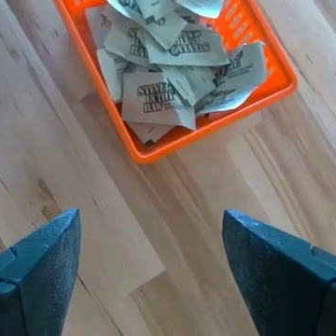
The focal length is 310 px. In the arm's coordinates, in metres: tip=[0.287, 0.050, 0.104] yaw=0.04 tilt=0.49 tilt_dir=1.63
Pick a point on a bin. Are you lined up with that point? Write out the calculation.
Bin: pixel (272, 69)
Going straight down, the gripper lands at: (142, 214)
Error right in the image ≈ 0.081 m
Error up in the image ≈ 0.092 m
Image right, in the arm's axes = (cos(yaw), sin(yaw)) = (cos(0.04), sin(0.04)) = (0.999, 0.040)
Image up, in the arm's axes = (-sin(yaw), cos(yaw)) = (-0.040, 0.999)
Move = error right × image right + error up × image up = 0.081 × (0.999, 0.040) + 0.092 × (-0.040, 0.999) = (0.077, 0.095) m
Target = tip + move = (0.287, 0.050) + (0.077, 0.095) = (0.364, 0.145) m
Length of the move = √(0.077² + 0.095²) = 0.122 m
Lined up (within 0.02 m)? 0.122 ≥ 0.02, so no
